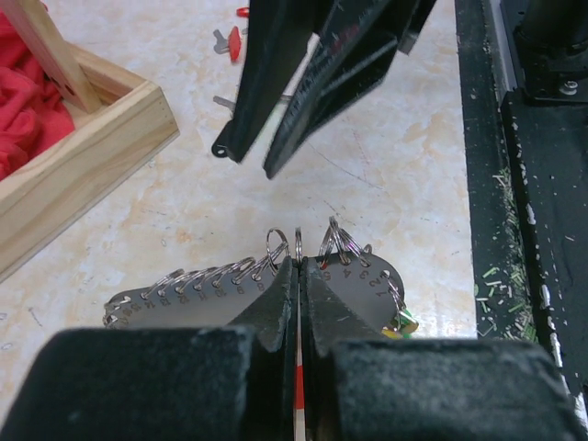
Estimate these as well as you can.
What's the sideways correction so the jaws line up with the grey numbered plate near [360, 285]?
right: 27 mm
